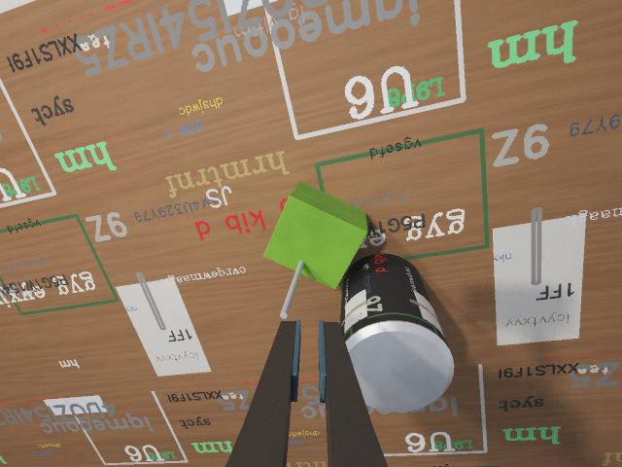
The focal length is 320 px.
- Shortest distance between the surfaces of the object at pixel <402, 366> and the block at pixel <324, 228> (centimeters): 1.1
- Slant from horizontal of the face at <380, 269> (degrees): 90
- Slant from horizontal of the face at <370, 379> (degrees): 0
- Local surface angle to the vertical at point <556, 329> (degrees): 90
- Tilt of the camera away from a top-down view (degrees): 22
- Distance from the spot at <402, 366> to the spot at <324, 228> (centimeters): 10.6
